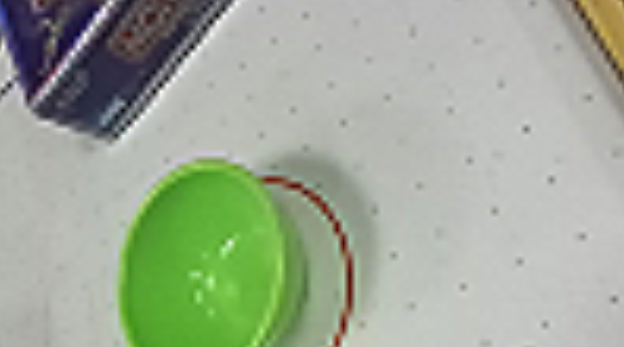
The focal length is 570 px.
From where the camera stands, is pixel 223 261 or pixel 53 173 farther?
pixel 53 173

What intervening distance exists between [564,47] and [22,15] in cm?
35.6

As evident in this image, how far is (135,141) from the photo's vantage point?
40.6cm

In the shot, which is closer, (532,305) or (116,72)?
(532,305)

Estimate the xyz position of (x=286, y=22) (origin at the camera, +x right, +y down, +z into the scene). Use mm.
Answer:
(-15, -89, 343)

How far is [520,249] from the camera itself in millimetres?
234

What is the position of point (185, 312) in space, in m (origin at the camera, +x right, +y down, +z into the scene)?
(-0.070, 0.077, 0.310)

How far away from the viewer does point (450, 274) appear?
24.9 cm

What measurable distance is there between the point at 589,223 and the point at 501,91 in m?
0.070

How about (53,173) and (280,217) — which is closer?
(280,217)

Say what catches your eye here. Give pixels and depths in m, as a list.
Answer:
- gaming table [538, 205]: 0.234 m
- green bowl [211, 293]: 0.317 m

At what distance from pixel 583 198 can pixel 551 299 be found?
0.042 metres

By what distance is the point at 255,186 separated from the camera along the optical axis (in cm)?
26.2

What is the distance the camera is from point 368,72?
30.1 cm

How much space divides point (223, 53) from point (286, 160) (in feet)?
0.313

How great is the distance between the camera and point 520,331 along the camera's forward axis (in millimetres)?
227

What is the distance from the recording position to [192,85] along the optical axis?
38.1 centimetres

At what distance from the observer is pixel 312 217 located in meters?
0.301
